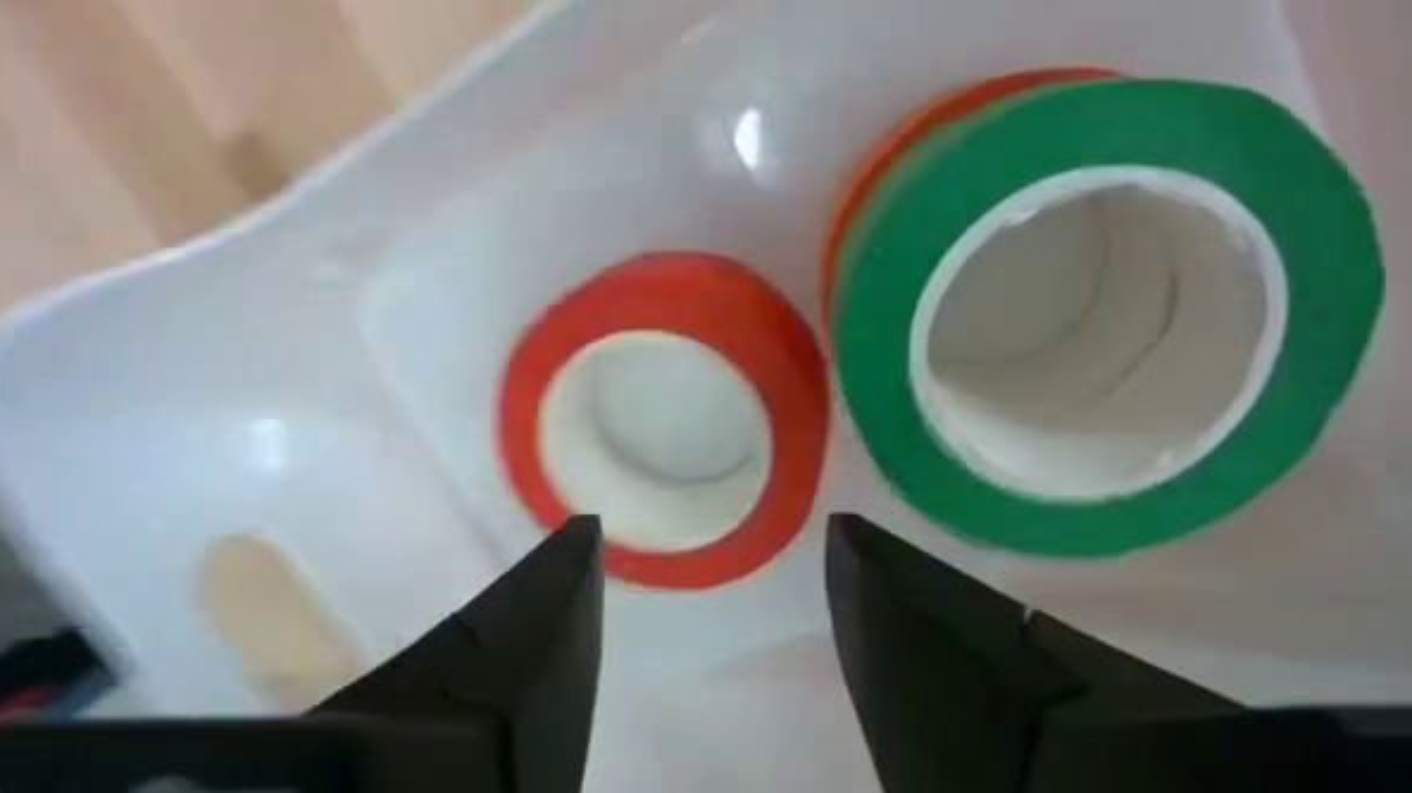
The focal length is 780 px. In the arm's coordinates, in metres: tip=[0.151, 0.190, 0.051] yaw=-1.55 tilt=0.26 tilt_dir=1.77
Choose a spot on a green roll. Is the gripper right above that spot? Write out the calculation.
Green roll: at (1091, 310)
Where the gripper would land: (770, 440)
Error right in the image ≈ 0.055 m
Error up in the image ≈ 0.024 m
Image right, in the arm's axes = (cos(yaw), sin(yaw)) = (cos(-1.55), sin(-1.55)) = (0.021, -1.000)
Image up, in the arm's axes = (-sin(yaw), cos(yaw)) = (1.000, 0.021)
Move = error right · image right + error up · image up = 0.055 · (0.021, -1.000) + 0.024 · (1.000, 0.021) = (0.025, -0.054) m
Goal = tip + move = (0.151, 0.190) + (0.025, -0.054) = (0.176, 0.136) m
Length of the move = √(0.025² + (-0.054)²) = 0.060 m
Lined up (within 0.02 m)? 0.060 ≥ 0.02, so no
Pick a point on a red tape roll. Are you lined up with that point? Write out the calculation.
Red tape roll: at (663, 417)
Where the gripper would land: (770, 440)
Error right in the image ≈ -0.024 m
Error up in the image ≈ -0.004 m
Image right, in the arm's axes = (cos(yaw), sin(yaw)) = (cos(-1.55), sin(-1.55)) = (0.021, -1.000)
Image up, in the arm's axes = (-sin(yaw), cos(yaw)) = (1.000, 0.021)
Move = error right · image right + error up · image up = -0.024 · (0.021, -1.000) + (-0.004) · (1.000, 0.021) = (-0.005, 0.024) m
Goal = tip + move = (0.151, 0.190) + (-0.005, 0.024) = (0.146, 0.214) m
Length of the move = √((-0.005)² + 0.024²) = 0.025 m
Lined up (within 0.02 m)? 0.025 ≥ 0.02, so no
